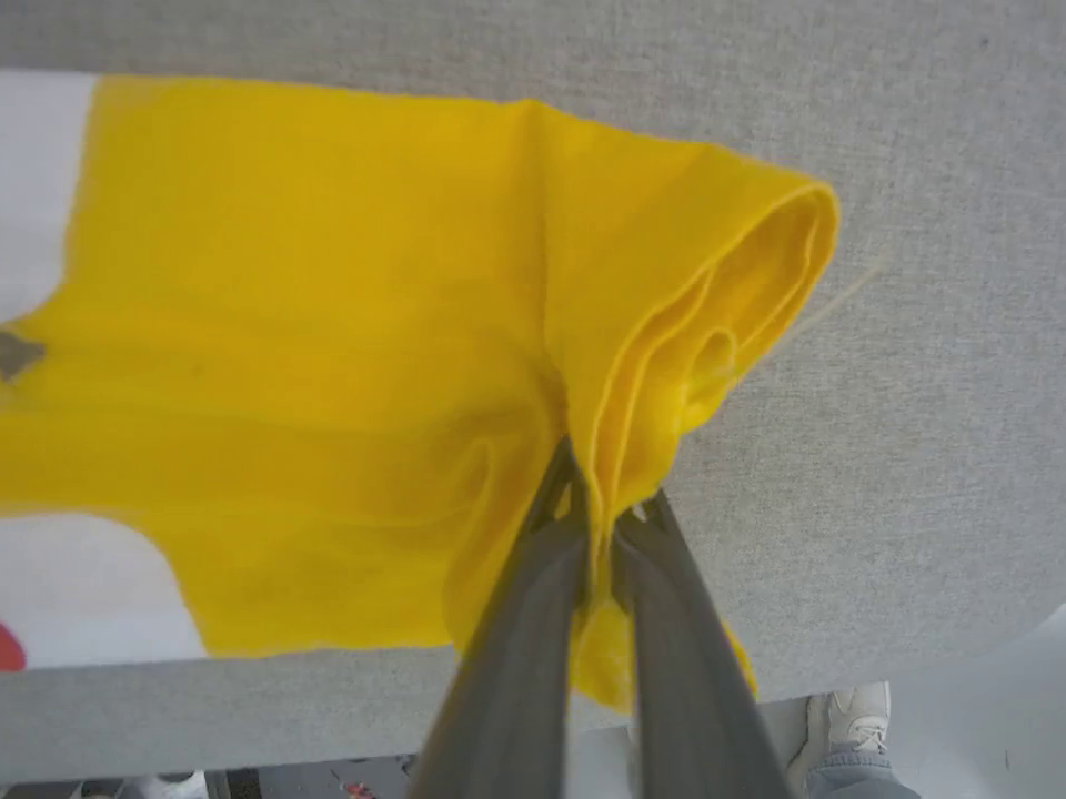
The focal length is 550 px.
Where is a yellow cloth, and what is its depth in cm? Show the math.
Location: (398, 284)
Edge pixels: (305, 648), (375, 96)
Size in pixels = √((375 − 305)² + (648 − 96)²) = 556 px
True size ≈ 12.6 cm
Distance = focal length × true size ÷ size in pixels = 550 × 12.6 ÷ 556 = 12.5 cm
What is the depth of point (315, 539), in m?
0.126
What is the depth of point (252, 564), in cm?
12.6
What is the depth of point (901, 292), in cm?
16.0
